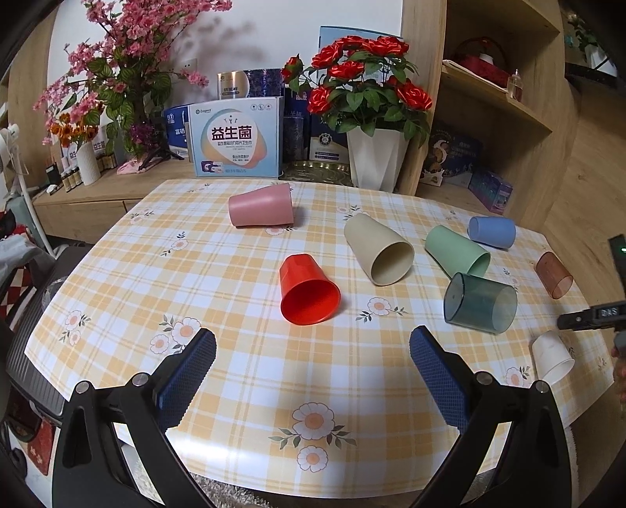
Question: distance from the flower pot at x=376, y=157 to the yellow plaid floral cloth at x=327, y=410?
Answer: 525 millimetres

Question: Determine the physical width of the red cup at x=312, y=299.
Answer: 62 millimetres

Question: Could you work out the distance between the red cup at x=312, y=299 and the box at x=235, y=136?
Answer: 532 millimetres

